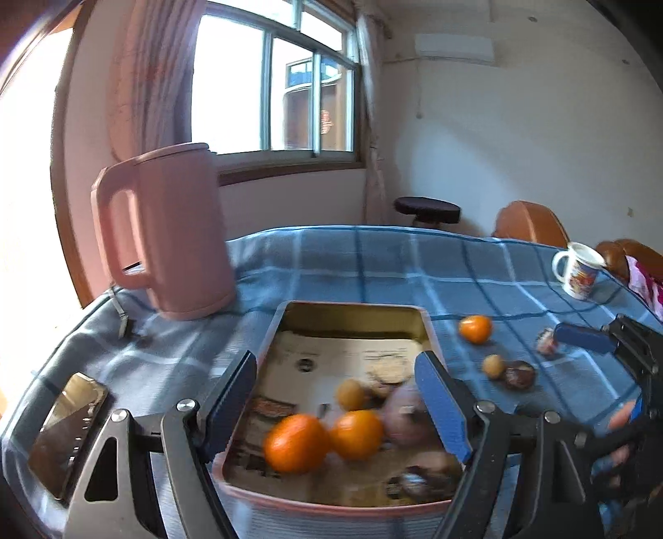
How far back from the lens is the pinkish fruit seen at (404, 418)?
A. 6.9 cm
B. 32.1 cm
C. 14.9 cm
C.
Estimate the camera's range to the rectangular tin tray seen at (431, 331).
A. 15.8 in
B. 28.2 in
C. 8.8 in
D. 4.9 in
C.
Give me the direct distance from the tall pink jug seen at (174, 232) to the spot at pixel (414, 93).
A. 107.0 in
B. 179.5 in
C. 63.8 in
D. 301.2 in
A.
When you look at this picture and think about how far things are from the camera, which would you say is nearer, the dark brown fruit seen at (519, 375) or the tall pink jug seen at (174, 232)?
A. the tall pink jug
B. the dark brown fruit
B.
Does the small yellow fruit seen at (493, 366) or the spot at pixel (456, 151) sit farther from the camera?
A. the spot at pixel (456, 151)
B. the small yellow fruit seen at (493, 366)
A.
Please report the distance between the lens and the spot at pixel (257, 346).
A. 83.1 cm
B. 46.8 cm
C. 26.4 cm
C.
